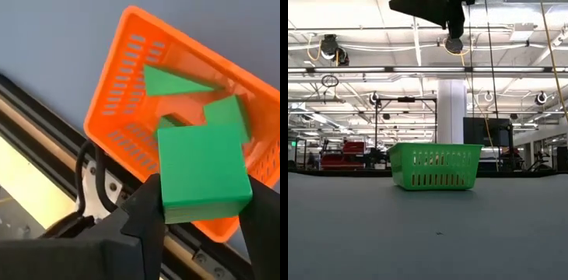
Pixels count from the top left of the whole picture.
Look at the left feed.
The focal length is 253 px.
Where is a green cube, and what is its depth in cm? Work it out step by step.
Position in the image: (204, 171)
Edges: (161, 176), (245, 168)
Apparent size = √((245 - 161)² + (176 - 168)²) = 84 px
True size ≈ 3.0 cm
Distance from the camera = focal length · true size / apparent size = 253 · 3.0 / 84 = 9.0 cm
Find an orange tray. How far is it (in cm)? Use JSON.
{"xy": [129, 54], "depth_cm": 20.3}
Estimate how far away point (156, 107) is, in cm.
24.9
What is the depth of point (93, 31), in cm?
26.0
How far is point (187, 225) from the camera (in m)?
0.256
